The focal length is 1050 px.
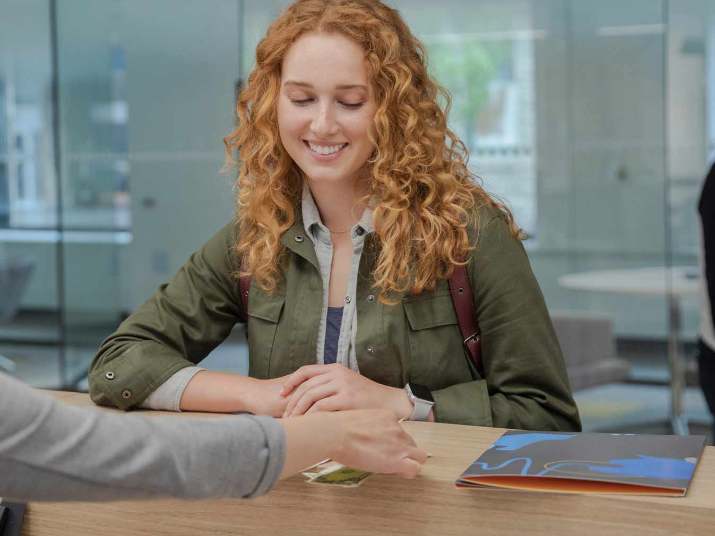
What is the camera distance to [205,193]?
5505mm

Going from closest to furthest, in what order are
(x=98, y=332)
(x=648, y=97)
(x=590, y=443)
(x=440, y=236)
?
1. (x=590, y=443)
2. (x=440, y=236)
3. (x=648, y=97)
4. (x=98, y=332)

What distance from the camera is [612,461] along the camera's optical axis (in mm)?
1494

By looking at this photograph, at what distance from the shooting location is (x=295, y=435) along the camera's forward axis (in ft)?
4.19

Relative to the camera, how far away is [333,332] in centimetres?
207

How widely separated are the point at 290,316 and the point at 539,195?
316 cm

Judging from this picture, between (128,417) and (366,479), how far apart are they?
49cm

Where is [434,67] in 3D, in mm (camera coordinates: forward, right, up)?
(5108, 370, 967)

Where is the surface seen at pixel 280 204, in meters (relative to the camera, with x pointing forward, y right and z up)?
(2.17, -0.16, 0.13)

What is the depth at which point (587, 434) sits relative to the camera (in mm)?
1691

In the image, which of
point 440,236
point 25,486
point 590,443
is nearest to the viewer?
point 25,486

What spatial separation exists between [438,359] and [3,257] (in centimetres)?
441

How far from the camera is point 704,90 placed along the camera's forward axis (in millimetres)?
4730

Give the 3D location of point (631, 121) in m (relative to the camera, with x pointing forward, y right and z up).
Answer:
(4.86, 1.24, 0.67)

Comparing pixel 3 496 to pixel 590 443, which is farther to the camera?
pixel 590 443

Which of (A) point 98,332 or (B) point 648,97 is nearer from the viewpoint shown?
(B) point 648,97

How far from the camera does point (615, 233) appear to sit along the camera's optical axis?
500cm

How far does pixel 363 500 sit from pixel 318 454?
0.25m

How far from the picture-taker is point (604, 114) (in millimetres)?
4892

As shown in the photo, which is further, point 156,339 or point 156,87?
point 156,87

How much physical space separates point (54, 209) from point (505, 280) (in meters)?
4.25

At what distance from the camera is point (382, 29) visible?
2.04 meters

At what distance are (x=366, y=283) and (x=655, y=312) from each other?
327cm
